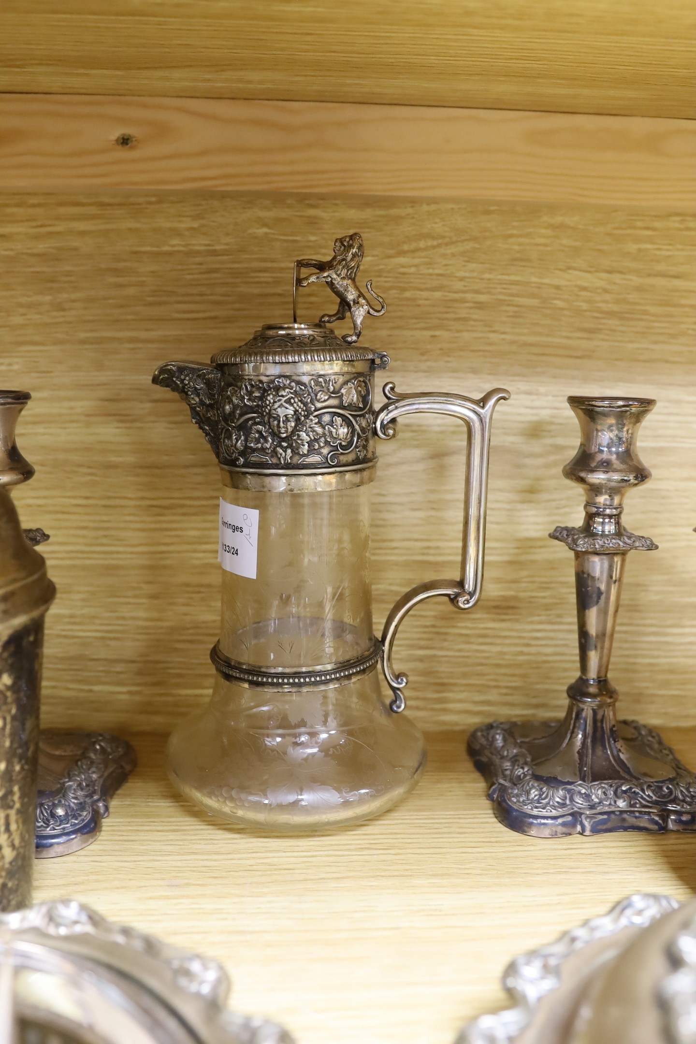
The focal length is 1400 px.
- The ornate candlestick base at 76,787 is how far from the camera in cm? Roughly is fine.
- 67 centimetres
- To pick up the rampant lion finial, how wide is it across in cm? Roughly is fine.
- 4 centimetres
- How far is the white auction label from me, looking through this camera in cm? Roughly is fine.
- 67 centimetres
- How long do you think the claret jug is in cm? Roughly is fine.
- 28 centimetres
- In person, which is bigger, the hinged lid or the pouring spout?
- the hinged lid
